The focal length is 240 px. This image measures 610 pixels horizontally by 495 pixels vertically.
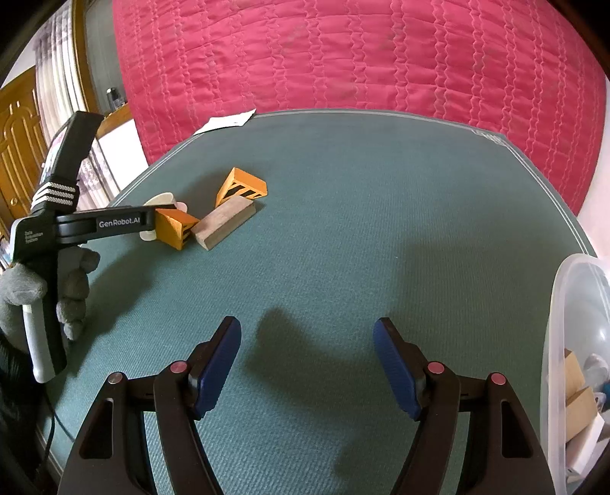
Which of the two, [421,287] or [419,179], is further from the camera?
[419,179]

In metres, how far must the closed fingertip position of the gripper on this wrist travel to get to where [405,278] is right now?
0.073

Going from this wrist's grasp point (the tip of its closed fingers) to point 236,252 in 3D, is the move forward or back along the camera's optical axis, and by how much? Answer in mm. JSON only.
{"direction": "forward", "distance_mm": 54}

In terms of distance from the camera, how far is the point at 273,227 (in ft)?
0.653

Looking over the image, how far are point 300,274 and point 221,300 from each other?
0.058 metres

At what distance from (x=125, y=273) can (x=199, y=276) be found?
0.098 m

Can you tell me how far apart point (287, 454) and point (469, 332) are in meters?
0.126

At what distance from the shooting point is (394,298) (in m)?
0.140

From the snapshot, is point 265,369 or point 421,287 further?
point 421,287

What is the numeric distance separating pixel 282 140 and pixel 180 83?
1.709 feet

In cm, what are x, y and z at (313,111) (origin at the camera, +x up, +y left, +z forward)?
(33.5, -1.9, 46.5)

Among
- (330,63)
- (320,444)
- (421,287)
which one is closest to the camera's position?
(320,444)

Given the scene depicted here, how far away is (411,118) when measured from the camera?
398 mm

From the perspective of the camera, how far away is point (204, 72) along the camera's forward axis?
472 mm

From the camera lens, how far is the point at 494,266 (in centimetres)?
14.3

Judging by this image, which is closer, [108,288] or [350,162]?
[108,288]

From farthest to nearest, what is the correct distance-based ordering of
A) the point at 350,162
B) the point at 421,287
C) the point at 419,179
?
1. the point at 350,162
2. the point at 419,179
3. the point at 421,287

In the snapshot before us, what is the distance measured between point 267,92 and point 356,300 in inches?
23.39

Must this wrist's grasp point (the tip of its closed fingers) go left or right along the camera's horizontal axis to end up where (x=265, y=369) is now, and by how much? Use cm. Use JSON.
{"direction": "left", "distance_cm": 2.4}

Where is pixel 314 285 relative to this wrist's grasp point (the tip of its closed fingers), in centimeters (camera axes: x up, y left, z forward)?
(1.8, -0.5, 2.5)

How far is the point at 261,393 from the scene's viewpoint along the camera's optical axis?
4.30 inches

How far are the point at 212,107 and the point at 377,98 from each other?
18.22 inches

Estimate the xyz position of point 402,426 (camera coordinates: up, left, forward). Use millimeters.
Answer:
(-85, -49, 88)

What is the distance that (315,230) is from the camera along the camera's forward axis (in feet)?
0.623

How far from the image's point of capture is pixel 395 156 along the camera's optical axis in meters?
0.272

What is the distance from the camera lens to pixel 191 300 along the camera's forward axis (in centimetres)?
15.6

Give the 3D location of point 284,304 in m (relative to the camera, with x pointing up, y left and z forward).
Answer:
(-0.030, 0.013, 0.147)
